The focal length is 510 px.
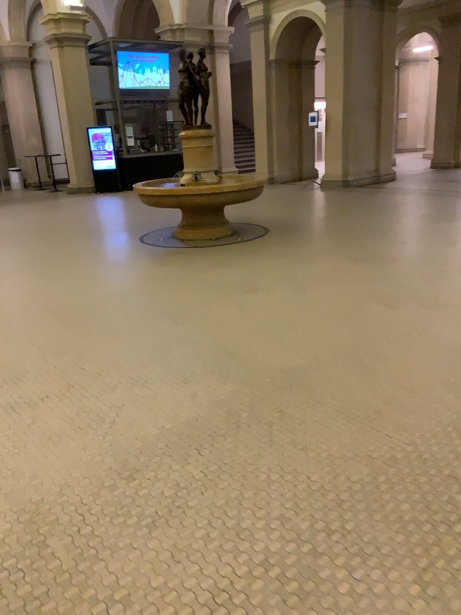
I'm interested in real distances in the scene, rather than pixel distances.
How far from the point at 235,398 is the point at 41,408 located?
1094 millimetres

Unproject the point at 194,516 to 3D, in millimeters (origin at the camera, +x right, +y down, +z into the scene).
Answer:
(-136, 841, 1991)

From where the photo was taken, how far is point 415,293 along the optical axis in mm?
4395

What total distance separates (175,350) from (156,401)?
0.71m

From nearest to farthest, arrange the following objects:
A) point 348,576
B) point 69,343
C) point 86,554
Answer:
point 348,576
point 86,554
point 69,343

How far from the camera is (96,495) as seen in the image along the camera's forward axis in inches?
84.2

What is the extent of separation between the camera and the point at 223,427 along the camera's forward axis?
2580 millimetres

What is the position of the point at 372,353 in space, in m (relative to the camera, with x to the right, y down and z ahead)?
(0.93, 0.34, 3.33)

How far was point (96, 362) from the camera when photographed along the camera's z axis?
3426 millimetres

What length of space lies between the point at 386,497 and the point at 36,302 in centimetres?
370

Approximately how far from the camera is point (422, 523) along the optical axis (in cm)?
189

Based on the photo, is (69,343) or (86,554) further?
(69,343)

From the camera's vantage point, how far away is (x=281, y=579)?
1.70m

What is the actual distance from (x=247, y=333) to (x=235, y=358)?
422 mm

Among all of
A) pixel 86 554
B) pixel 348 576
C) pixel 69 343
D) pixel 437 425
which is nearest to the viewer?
pixel 348 576

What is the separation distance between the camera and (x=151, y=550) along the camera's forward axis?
1840 millimetres

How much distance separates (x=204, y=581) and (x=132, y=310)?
2.96 meters

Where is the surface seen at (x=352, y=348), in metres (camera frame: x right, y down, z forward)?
(0.83, 0.32, 3.42)

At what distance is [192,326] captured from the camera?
156 inches

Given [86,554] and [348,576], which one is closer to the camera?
[348,576]

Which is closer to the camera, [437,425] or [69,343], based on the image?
[437,425]

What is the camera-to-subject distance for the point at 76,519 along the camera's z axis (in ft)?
6.59

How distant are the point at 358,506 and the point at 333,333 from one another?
70.7 inches
